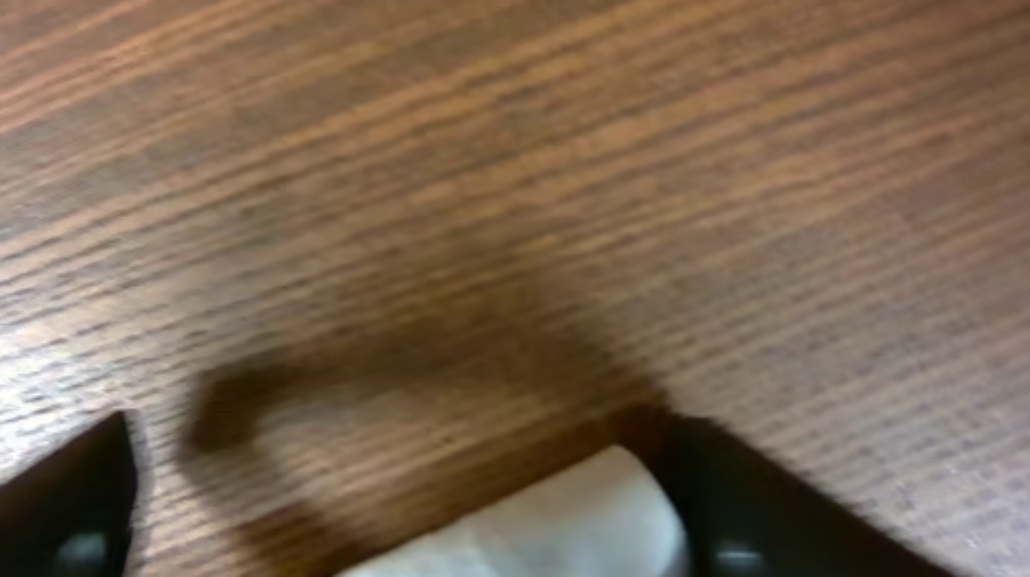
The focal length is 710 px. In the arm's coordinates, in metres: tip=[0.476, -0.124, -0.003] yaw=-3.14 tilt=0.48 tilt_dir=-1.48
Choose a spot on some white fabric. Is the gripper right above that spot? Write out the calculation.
White fabric: pixel (584, 530)
Spot straight below the gripper: (421, 432)
Error right in the picture ~ 0.021 m
Error up in the picture ~ -0.008 m
Picture right, in the arm's axes = (cos(yaw), sin(yaw)) = (cos(-3.14), sin(-3.14)) = (-1.000, -0.002)
Picture up, in the arm's axes = (-sin(yaw), cos(yaw)) = (0.002, -1.000)
Move = error right * picture right + error up * picture up = 0.021 * (-1.000, -0.002) + (-0.008) * (0.002, -1.000) = (-0.021, 0.008) m
Target = tip + move = (0.476, -0.124) + (-0.021, 0.008) = (0.455, -0.116) m
Distance to move = sqrt((-0.021)**2 + 0.008**2) = 0.022 m
Lined up (within 0.02 m)? 0.022 >= 0.02, so no
